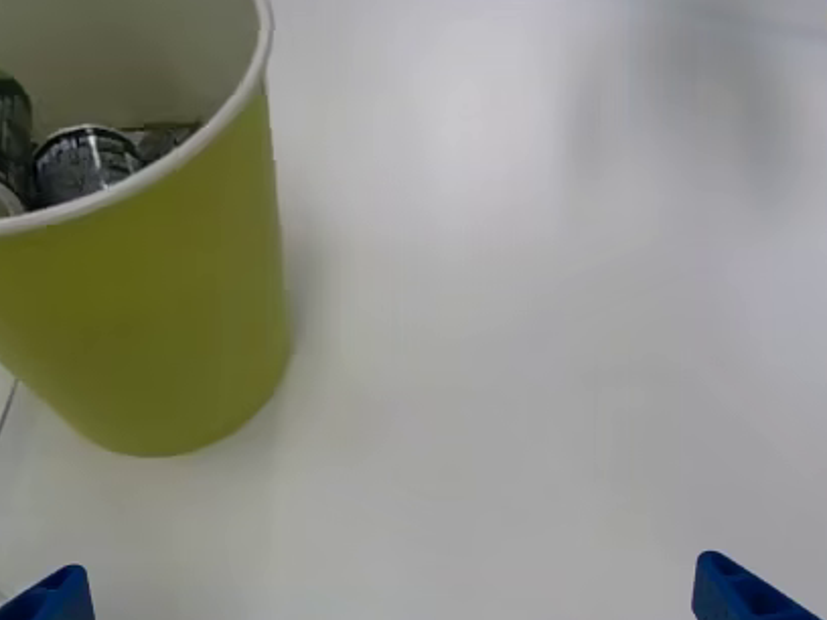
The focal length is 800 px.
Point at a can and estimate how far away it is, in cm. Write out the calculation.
Location: (69, 163)
Endpoints: (36, 174), (132, 142)
Apparent size = √((132 - 36)² + (174 - 142)²) = 101 px
Actual size ≈ 4.9 cm
Depth = focal length × actual size / apparent size = 800 × 4.9 / 101 = 38.8 cm
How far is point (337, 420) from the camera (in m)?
0.485
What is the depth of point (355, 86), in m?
0.653
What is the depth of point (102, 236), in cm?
30.8
